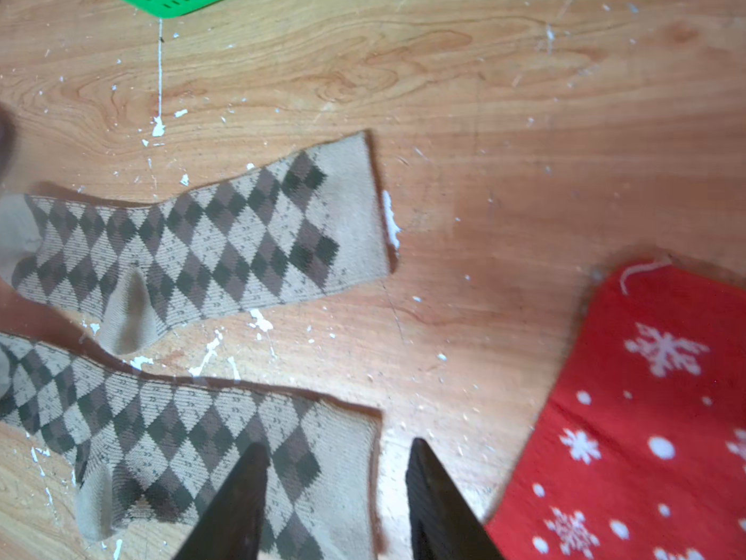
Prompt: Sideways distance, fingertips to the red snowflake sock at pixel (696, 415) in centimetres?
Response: 12.7 centimetres right

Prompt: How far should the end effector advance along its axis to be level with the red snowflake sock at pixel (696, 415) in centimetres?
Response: ~3.0 centimetres

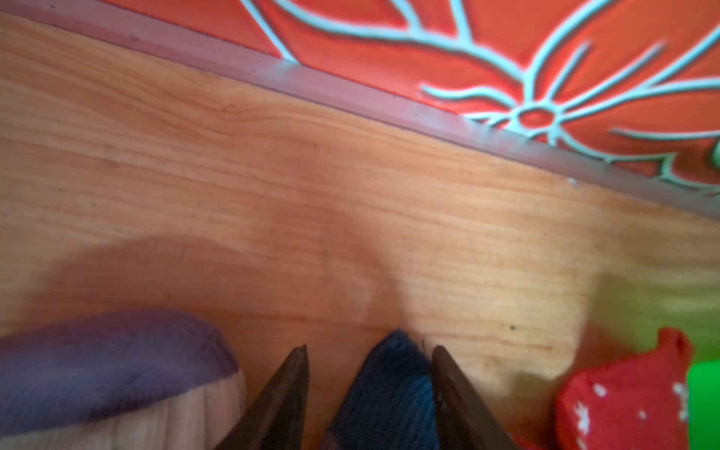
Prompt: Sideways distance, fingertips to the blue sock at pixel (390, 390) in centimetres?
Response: 1.0 centimetres right

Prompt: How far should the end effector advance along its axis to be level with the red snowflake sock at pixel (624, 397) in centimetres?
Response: ~0.6 centimetres

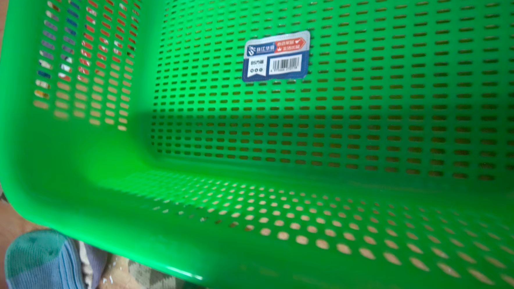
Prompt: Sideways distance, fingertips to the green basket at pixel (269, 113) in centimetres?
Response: 2.2 centimetres right

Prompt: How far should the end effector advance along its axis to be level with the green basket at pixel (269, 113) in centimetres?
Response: ~10.1 centimetres

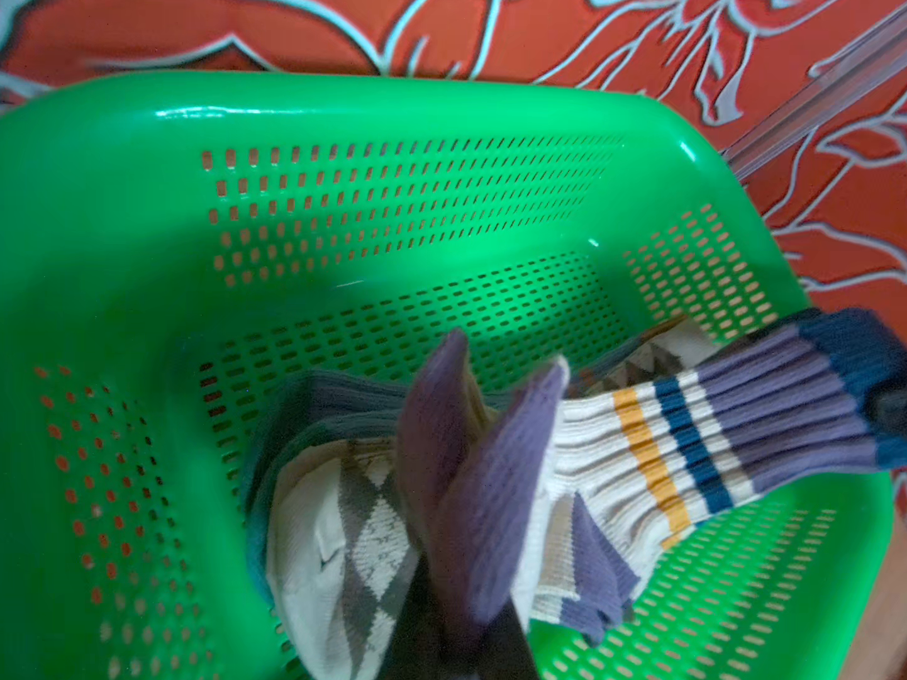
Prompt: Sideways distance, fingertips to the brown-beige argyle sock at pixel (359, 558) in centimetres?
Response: 3.5 centimetres left

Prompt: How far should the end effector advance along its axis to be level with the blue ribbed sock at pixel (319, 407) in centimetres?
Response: ~9.2 centimetres

